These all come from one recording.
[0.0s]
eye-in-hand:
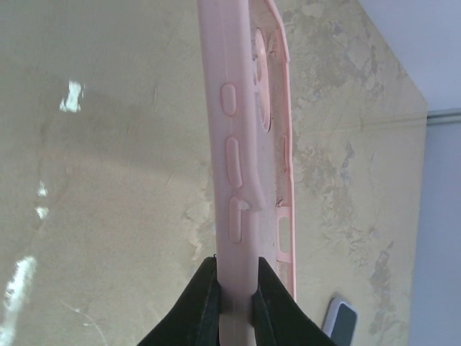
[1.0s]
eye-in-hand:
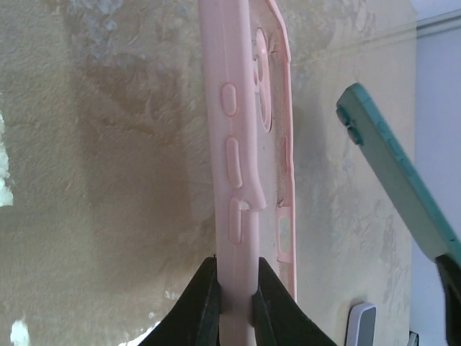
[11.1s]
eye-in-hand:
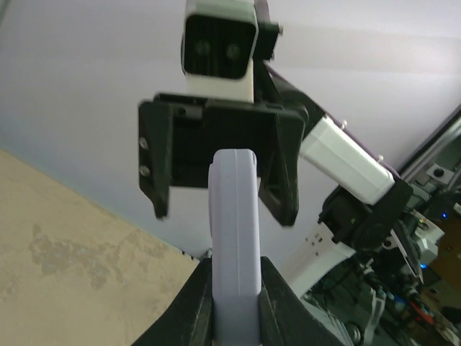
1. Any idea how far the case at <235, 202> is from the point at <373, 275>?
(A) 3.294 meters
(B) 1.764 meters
B
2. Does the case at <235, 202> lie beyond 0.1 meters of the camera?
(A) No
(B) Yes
A
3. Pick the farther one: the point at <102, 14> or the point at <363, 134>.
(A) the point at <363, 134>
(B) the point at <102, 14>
A
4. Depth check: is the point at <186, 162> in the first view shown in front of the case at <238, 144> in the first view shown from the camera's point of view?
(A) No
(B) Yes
A
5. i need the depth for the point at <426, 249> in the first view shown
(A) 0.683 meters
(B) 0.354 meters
A
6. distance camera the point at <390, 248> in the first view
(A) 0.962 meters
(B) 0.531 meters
B
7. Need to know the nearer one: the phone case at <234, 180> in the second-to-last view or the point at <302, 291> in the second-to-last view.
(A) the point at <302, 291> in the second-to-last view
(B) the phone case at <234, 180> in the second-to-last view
B
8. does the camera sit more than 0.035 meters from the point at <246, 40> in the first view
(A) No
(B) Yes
B
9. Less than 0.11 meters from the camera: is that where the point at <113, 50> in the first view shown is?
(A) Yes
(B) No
B
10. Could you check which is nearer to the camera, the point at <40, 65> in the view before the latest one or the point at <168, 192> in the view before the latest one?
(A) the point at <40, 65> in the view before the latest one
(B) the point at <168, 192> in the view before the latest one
A
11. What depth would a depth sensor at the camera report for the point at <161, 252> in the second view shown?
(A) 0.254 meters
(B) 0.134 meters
B
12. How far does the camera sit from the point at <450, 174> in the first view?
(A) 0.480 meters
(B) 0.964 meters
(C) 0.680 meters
C
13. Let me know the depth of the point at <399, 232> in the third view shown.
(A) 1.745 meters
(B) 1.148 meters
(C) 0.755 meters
C
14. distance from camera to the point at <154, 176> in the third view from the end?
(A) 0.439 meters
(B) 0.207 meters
B
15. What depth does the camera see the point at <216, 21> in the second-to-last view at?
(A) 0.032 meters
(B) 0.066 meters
B
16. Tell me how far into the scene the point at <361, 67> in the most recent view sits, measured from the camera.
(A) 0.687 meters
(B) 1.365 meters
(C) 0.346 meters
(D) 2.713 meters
A
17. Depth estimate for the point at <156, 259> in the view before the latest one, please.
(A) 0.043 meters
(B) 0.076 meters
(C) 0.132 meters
C
